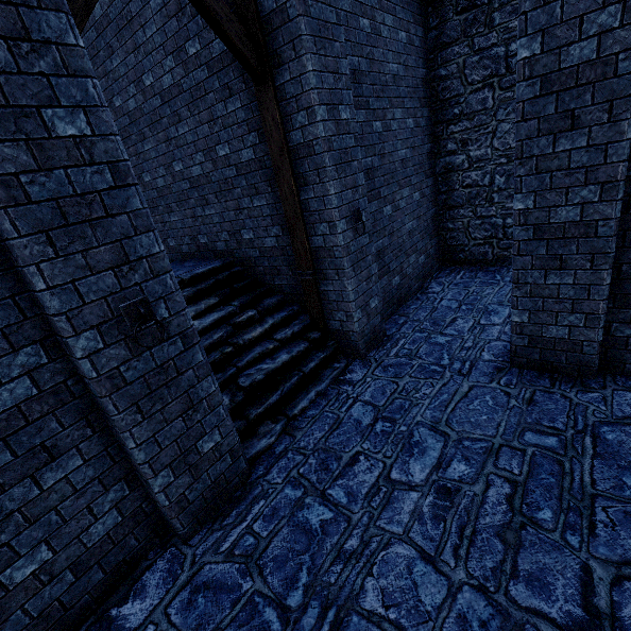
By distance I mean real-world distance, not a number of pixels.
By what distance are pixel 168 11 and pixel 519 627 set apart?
860 centimetres

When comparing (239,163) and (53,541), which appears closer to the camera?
(53,541)

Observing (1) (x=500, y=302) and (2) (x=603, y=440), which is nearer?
(2) (x=603, y=440)

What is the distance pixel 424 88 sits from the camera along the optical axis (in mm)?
7774

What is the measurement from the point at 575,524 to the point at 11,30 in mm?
5530

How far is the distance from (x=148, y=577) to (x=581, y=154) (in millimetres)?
6088

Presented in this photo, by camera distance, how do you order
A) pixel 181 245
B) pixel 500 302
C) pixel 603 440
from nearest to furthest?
pixel 603 440
pixel 500 302
pixel 181 245

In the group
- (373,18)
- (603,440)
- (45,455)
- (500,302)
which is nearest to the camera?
(45,455)

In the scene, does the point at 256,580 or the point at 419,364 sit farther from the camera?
the point at 419,364

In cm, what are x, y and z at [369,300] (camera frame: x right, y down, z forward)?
(95, -26, 600)

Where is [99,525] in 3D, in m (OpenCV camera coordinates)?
(-1.98, 1.92, 3.07)

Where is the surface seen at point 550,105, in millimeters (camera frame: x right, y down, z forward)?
(2430, -2159, 3550)

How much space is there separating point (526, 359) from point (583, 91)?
3.17 meters

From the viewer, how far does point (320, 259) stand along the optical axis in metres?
5.60

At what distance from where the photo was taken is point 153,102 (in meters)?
6.66

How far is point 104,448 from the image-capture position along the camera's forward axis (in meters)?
3.07

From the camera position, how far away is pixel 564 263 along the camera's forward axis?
4.04 meters

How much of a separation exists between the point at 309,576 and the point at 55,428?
2489mm

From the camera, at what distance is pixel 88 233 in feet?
8.54

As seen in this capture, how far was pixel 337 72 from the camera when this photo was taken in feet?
15.7

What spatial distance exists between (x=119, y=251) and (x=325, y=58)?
3.80 metres

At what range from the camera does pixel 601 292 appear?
3945 mm

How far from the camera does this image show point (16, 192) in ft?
7.44
